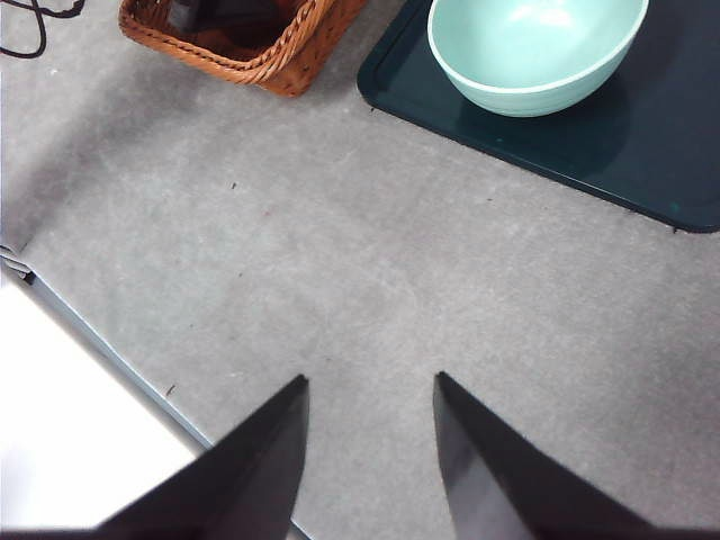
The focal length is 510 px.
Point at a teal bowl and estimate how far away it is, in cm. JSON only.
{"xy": [519, 56], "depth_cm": 34.2}
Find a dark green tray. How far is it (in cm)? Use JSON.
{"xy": [638, 145], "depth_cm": 30.0}
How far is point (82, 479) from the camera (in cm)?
34.7
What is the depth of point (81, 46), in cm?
53.0
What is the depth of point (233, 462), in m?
0.082
